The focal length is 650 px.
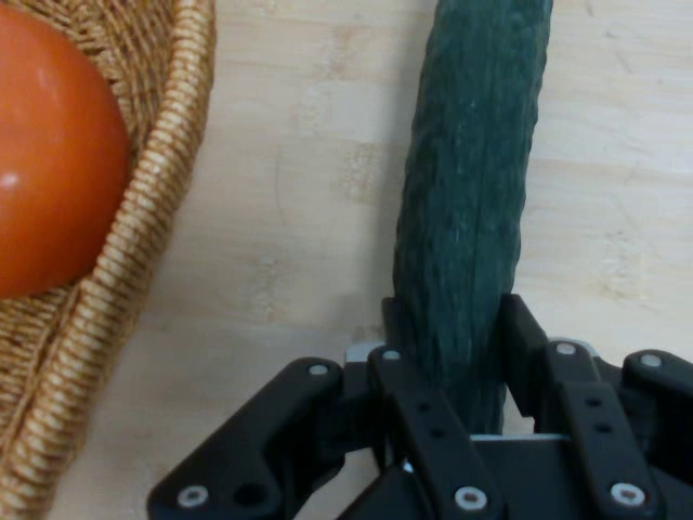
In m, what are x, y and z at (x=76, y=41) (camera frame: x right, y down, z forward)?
(-0.097, -0.078, 0.238)

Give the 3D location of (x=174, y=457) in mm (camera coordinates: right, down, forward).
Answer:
(-53, 61, 203)

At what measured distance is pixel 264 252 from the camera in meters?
0.22

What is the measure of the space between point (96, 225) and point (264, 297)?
0.190ft

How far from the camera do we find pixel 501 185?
7.38 inches

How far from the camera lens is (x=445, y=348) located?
0.579 ft

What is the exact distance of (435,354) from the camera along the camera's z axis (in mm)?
177

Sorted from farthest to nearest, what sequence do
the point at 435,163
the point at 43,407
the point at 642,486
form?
the point at 435,163
the point at 43,407
the point at 642,486

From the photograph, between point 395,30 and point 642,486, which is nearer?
point 642,486

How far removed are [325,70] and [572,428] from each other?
0.17 meters

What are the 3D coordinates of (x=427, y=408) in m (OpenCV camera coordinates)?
(0.015, 0.027, 0.119)

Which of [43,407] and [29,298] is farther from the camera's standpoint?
[29,298]

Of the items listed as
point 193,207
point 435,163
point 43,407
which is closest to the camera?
point 43,407

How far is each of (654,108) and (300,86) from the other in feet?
0.41

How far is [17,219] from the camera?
6.49 inches

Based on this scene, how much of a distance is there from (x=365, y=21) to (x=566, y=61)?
0.246 feet

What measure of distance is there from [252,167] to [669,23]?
0.16 m

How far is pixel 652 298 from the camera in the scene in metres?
0.21

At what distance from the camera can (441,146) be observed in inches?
7.50

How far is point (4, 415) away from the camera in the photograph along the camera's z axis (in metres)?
0.20

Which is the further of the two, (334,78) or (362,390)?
(334,78)

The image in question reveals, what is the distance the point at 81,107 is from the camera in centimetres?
17.6
